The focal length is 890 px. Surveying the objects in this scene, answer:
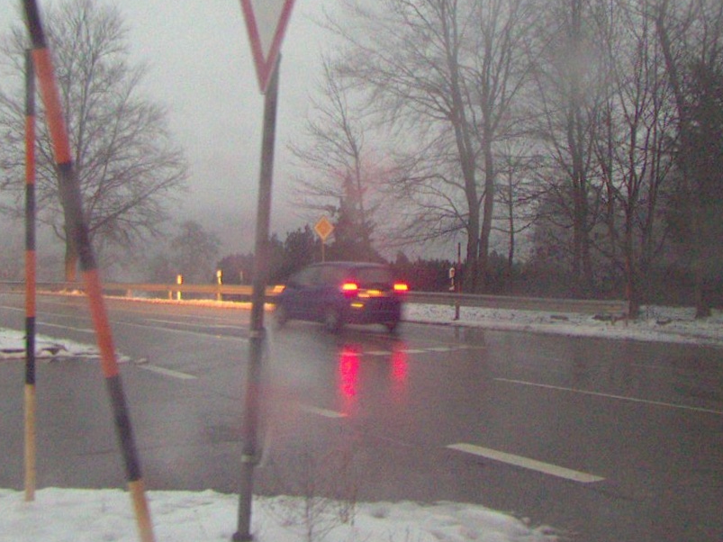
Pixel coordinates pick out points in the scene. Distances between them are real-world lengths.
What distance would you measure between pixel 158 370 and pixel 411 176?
22.8 metres

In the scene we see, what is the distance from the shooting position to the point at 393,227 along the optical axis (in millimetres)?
31900

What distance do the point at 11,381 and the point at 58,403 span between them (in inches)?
160

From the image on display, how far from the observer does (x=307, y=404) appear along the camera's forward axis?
29.1ft

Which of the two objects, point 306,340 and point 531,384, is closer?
point 531,384

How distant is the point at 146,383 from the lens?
964 cm

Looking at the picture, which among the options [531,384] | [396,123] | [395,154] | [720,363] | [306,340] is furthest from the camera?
[396,123]

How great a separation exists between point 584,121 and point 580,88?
82 cm

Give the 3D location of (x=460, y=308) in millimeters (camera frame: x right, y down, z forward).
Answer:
(2851, 1049, 26535)

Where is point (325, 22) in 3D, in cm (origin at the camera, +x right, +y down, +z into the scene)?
(-17, -108, 398)

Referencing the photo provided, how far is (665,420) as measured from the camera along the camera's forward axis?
8592mm

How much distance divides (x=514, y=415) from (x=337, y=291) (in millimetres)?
10488

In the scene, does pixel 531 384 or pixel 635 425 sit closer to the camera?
pixel 635 425

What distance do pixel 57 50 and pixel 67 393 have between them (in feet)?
22.6

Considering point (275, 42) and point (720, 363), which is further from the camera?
point (720, 363)

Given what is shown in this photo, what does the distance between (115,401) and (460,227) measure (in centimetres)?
2608

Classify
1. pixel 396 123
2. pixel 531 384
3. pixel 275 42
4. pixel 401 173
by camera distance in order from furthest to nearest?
pixel 396 123, pixel 401 173, pixel 531 384, pixel 275 42

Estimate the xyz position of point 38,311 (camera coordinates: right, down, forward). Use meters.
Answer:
(-0.97, 0.11, 2.57)

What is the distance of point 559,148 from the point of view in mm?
24812

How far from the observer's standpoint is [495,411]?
8.90m

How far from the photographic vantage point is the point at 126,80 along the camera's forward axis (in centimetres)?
4675

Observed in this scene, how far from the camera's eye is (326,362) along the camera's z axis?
1241 cm

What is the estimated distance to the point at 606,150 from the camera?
25062mm
